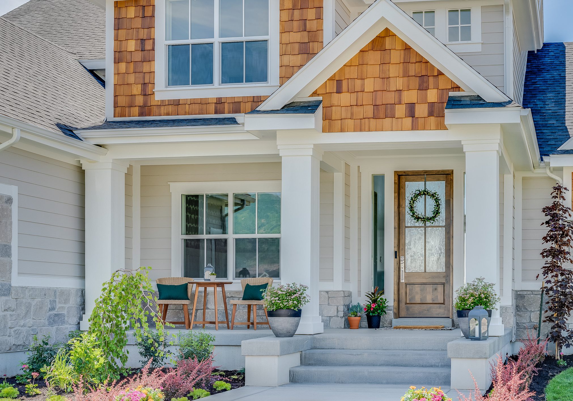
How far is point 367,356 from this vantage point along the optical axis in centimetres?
746

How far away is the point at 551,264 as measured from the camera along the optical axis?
9.30m

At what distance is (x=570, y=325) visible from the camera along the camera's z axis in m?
9.84

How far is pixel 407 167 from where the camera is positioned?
33.7 ft

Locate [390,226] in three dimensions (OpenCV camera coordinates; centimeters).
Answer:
(158, 40, 1027)

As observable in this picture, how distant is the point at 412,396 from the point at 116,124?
6.18 meters

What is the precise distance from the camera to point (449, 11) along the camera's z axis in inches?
389

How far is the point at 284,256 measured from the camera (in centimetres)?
800

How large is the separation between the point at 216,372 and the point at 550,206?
538 cm

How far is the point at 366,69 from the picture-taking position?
8.02 m

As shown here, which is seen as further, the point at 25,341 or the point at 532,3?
the point at 532,3

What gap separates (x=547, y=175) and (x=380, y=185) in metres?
2.52

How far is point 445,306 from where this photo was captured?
32.8ft

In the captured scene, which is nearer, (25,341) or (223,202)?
(25,341)

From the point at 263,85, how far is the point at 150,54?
5.75ft

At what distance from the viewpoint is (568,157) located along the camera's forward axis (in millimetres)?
9602

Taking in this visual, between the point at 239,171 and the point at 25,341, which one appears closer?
the point at 25,341

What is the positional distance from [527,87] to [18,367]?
29.7ft

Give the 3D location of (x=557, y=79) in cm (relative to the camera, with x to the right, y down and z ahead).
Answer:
(468, -209, 1163)

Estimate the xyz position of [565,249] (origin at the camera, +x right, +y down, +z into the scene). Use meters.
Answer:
(4.09, 0.72, 9.88)

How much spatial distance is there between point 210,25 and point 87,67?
337cm
